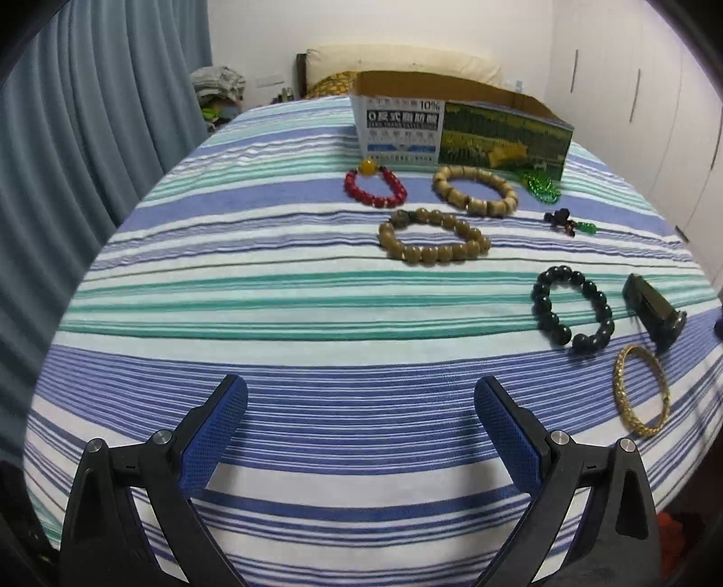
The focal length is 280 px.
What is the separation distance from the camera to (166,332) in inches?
5.80

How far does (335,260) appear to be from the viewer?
7.22 inches

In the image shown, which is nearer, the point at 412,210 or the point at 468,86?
the point at 412,210

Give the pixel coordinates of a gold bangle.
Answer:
(641, 395)

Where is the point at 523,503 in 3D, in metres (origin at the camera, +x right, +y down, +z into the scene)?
(0.073, 0.091, 0.083)

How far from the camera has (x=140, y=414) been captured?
11.0cm

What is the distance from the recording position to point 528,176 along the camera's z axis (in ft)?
0.863

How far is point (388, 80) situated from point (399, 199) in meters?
0.295

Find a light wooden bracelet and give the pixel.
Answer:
(475, 190)

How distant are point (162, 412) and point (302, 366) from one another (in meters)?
0.085

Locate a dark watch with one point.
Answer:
(652,311)

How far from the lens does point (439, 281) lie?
0.170m

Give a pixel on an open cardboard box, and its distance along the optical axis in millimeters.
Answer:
[460,131], 253 millimeters

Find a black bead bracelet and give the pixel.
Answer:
(571, 312)

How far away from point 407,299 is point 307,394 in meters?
0.078

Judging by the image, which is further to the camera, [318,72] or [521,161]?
[318,72]

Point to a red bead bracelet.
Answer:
(374, 186)

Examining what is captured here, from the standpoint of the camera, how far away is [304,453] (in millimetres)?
106

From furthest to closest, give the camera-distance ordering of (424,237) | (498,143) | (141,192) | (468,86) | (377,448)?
(141,192) > (468,86) > (498,143) > (424,237) > (377,448)

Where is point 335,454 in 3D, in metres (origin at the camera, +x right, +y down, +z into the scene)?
(-0.010, 0.067, 0.107)

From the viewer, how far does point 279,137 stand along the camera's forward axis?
377 mm

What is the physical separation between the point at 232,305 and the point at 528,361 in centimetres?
17.7

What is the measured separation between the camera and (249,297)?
164mm
